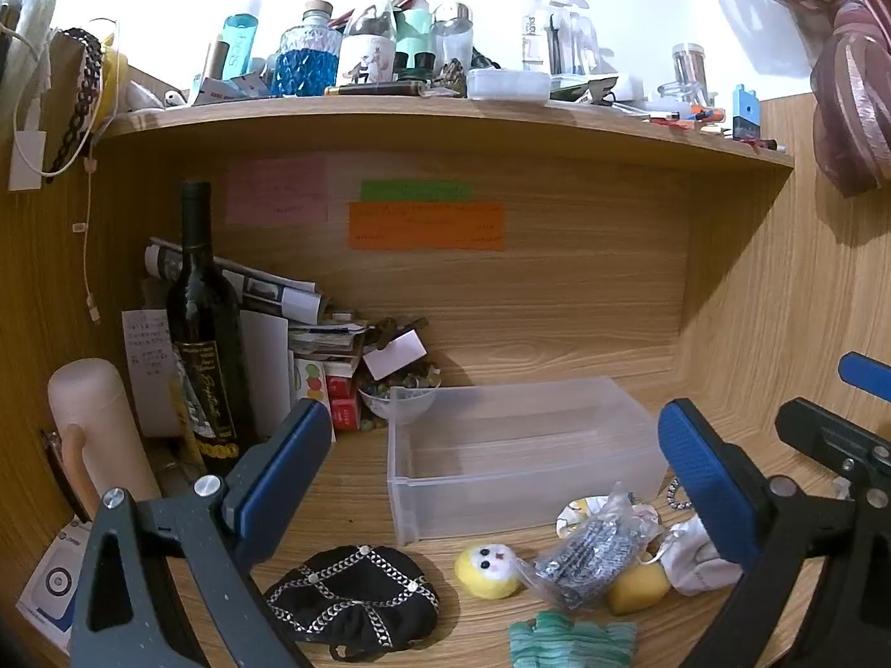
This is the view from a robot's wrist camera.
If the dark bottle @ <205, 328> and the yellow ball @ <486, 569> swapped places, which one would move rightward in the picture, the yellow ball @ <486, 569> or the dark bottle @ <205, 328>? the dark bottle
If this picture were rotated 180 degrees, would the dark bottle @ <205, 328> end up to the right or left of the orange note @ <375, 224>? right
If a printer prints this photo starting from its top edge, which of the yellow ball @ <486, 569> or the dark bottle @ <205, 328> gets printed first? the dark bottle
